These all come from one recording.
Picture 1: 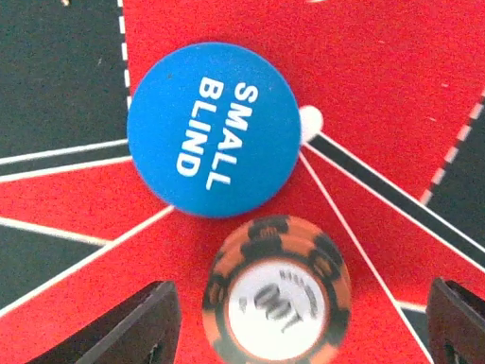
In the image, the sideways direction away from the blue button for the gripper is right.
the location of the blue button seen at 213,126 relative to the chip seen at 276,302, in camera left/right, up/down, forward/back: 1.7 cm left, 4.6 cm up and 0.6 cm forward
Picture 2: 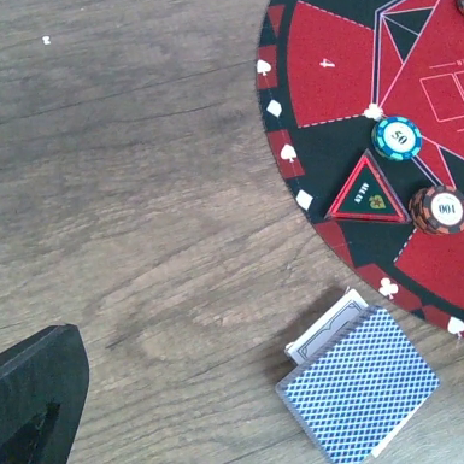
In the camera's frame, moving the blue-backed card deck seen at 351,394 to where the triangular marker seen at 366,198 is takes 2.2 cm right, 12.1 cm up and 8.7 cm forward.
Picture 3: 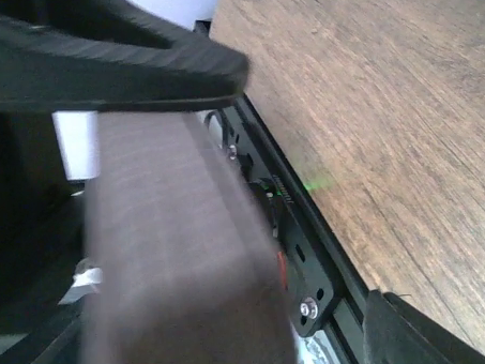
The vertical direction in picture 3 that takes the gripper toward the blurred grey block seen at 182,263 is up.
